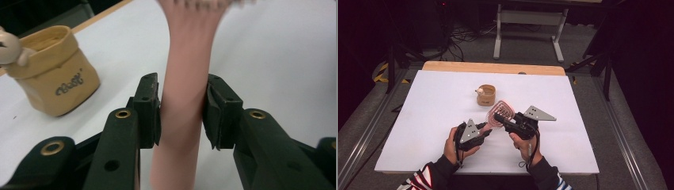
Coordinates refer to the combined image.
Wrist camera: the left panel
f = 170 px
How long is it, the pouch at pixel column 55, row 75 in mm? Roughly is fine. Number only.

100

